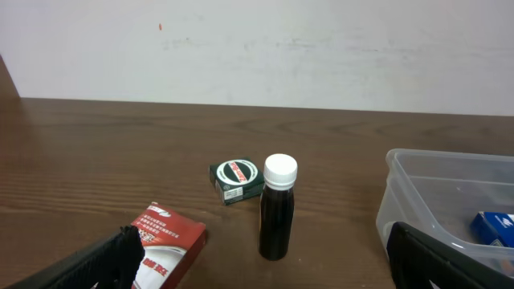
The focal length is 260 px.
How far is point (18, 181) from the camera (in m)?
0.36
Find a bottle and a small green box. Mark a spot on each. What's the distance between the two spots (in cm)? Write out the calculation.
Bottle: pixel (281, 167), depth ≈ 23.0 cm
Small green box: pixel (236, 176), depth ≈ 35.1 cm
Gap across the image ≈ 5.5 cm
Depth gap = 35.1 − 23.0 = 12.1 cm
Straight-line distance = √(gap across the image² + depth gap²) = √(5.5² + 12.1²) = 13.3 cm
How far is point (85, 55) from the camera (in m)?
0.56
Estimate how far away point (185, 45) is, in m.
0.55
